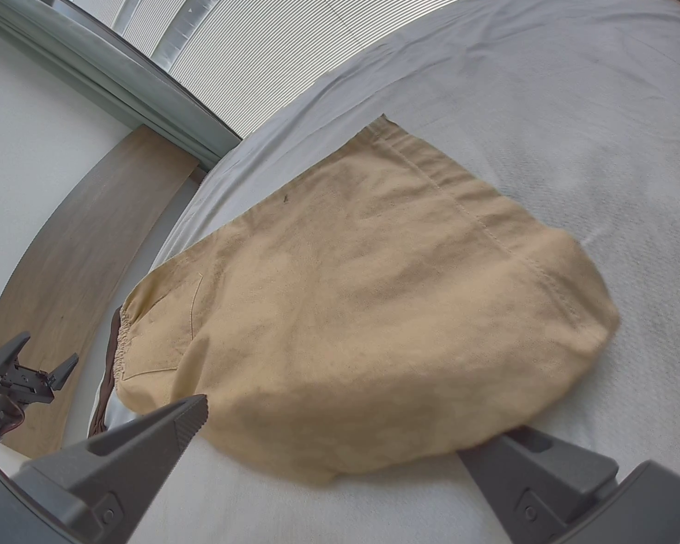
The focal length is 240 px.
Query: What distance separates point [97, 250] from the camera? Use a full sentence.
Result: The distance from the camera to point [97, 250] is 643 mm.
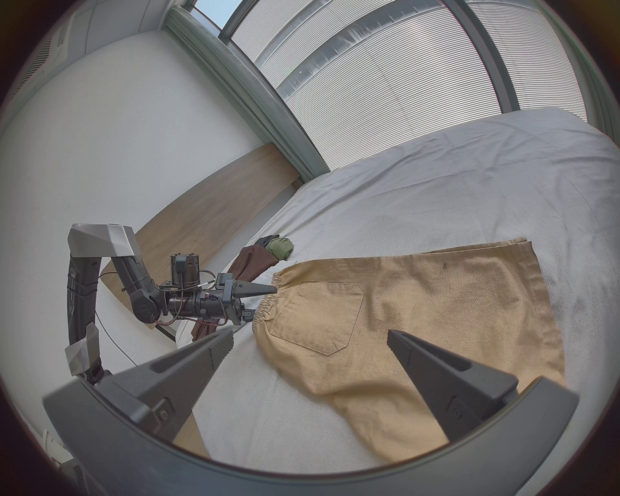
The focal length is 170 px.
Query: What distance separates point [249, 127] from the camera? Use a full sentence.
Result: The distance from the camera to point [249, 127] is 1198 mm.
